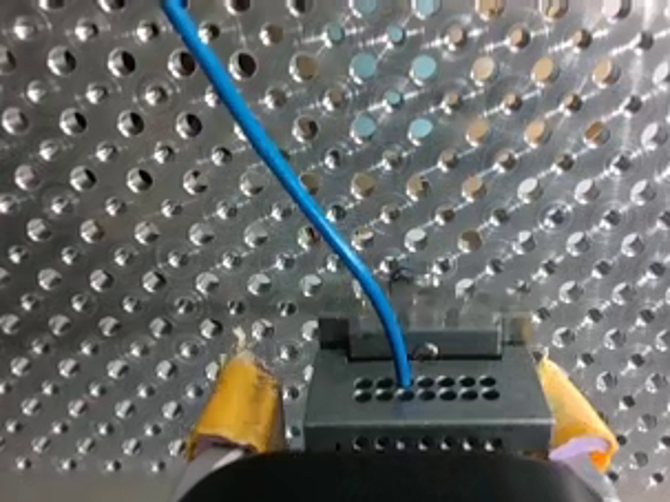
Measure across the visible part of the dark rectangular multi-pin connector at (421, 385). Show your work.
True size ~ 4.1 cm
Opposite edges: (313, 384), (541, 387)
Size in pixels = sqrt((541 - 313)**2 + (387 - 384)**2) = 228 px
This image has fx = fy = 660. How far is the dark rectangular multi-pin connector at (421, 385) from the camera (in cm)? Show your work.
Depth = focal length * true size / size in pixels = 660 * 4.1 / 228 = 11.9 cm
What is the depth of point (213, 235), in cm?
25.2
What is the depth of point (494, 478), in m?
0.079
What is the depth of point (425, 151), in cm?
23.4
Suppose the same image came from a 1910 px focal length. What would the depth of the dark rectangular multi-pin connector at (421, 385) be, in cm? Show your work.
Depth = focal length * true size / size in pixels = 1910 * 4.1 / 228 = 34.3 cm
